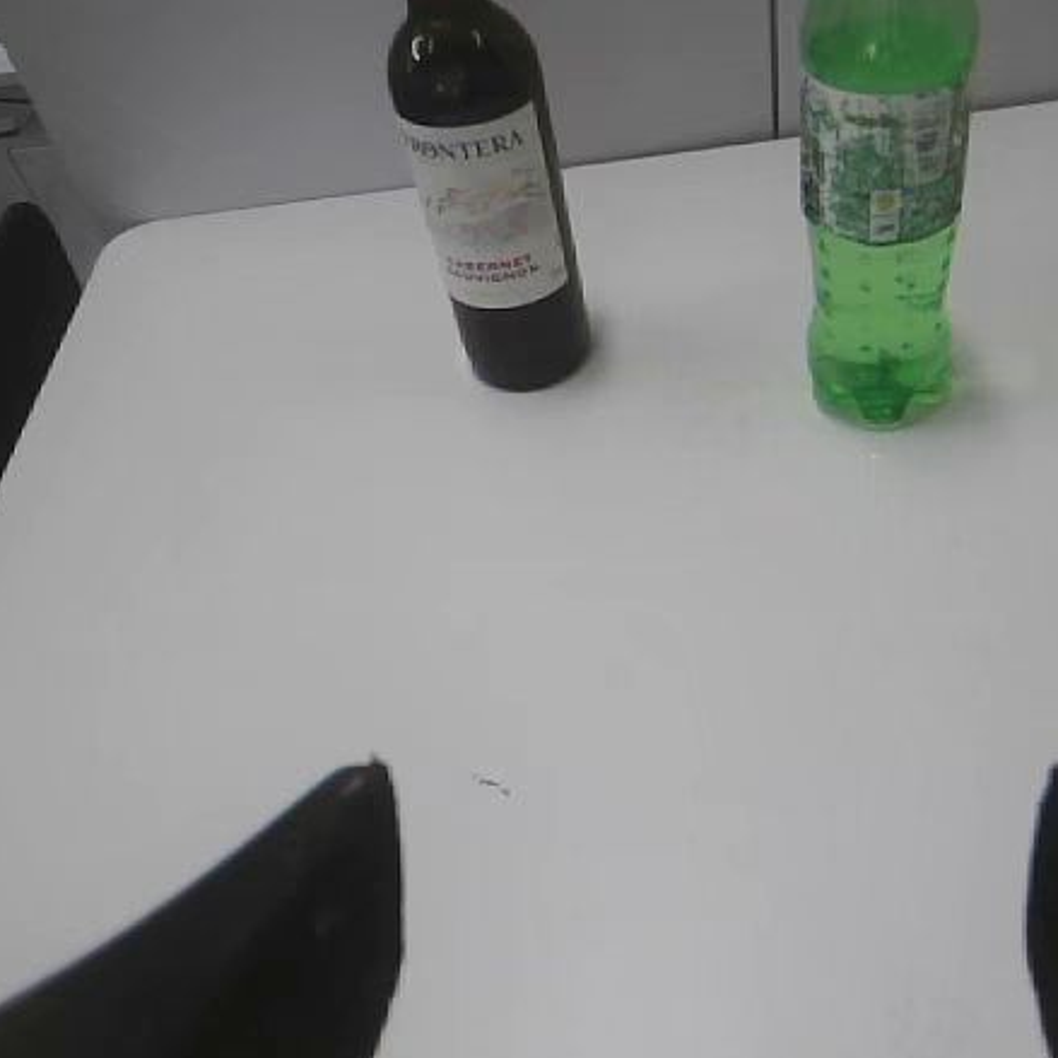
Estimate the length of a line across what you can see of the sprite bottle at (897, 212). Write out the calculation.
Real size ≈ 5.8 cm
Endpoints: (806, 212), (957, 212)
Size in the image = 957 - 806 = 151 px
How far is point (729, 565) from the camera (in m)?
0.475
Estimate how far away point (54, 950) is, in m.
0.379
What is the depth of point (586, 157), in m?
0.708
